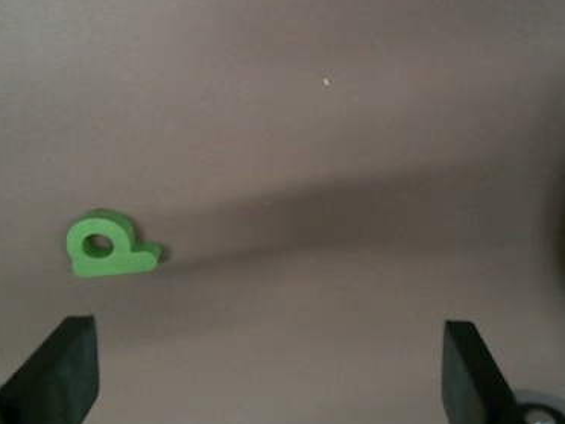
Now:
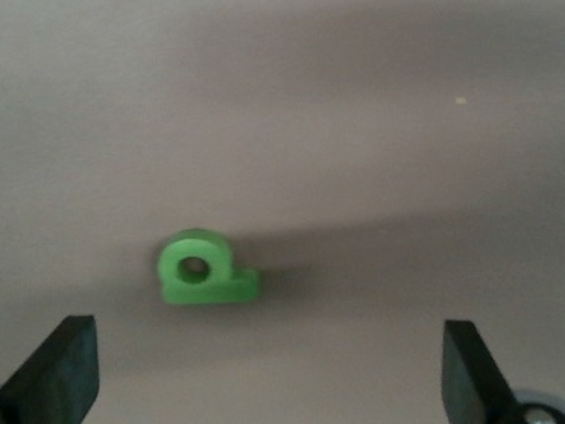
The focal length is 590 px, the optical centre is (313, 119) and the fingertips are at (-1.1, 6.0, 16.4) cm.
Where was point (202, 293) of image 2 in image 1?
[107, 265]
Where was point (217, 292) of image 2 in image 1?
[121, 264]
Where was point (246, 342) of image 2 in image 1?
[156, 307]
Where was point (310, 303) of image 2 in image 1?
[212, 269]
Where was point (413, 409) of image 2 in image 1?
[320, 357]
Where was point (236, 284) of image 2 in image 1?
[138, 257]
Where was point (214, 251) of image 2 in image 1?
[115, 228]
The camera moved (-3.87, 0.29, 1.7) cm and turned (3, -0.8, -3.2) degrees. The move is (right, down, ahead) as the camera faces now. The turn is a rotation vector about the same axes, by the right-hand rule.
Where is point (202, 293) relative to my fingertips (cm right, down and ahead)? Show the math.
In image 1: (107, 265)
Lens distortion: small
Without the rotation = (107, 265) rotated by (-3, 0.8, 3.2) degrees = (105, 286)
Parallax in x = 105 - 202 = -97 px
Pixels from centre = 105 - 313 = -208 px
Depth = (focal length * move right - pixels from centre * move ahead) / parallax = (590 * (-3.87) - (-208) * 1.7) / (-97) = (-2283.3 - (-353.6)) / (-97) = -1929.7 / (-97) = 19.9 cm
Right of the camera = (x - centre x) * depth / focal length = (202 - 313) * 19.9 / 590 = -3.7 cm
Down from the camera = (y - centre y) * depth / focal length = (293 - 119) * 19.9 / 590 = 5.9 cm
Offset = (right, down, depth) - fingertips = (-3.7, 5.9, 19.9) - (-1.1, 6.0, 16.4) = (-2.6, -0.1, 3.5) cm
Would the fingertips close on that exact spot? no
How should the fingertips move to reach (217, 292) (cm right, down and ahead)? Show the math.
In image 1: (121, 264)
Lens distortion: small
Without the rotation = (121, 264) rotated by (-3, 0.8, 3.2) degrees = (119, 286)
Parallax in x = 119 - 217 = -98 px
Pixels from centre = 119 - 313 = -194 px
Depth = (focal length * move right - pixels from centre * move ahead) / parallax = (590 * (-3.87) - (-194) * 1.7) / (-98) = (-2283.3 - (-329.8)) / (-98) = -1953.5 / (-98) = 19.9 cm
Right of the camera = (x - centre x) * depth / focal length = (217 - 313) * 19.9 / 590 = -3.2 cm
Down from the camera = (y - centre y) * depth / focal length = (292 - 119) * 19.9 / 590 = 5.8 cm
Offset = (right, down, depth) - fingertips = (-3.2, 5.8, 19.9) - (-1.1, 6.0, 16.4) = (-2.1, -0.2, 3.5) cm
Would the fingertips close on that exact spot? no
